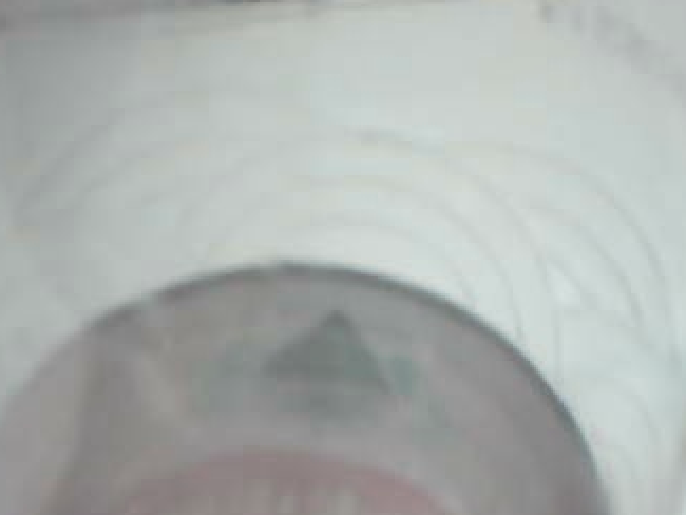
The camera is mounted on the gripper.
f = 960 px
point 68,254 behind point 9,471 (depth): 2.4 in
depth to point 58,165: 12.9 in
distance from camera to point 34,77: 14.0 in
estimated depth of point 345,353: 11.1 in
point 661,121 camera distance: 15.5 in
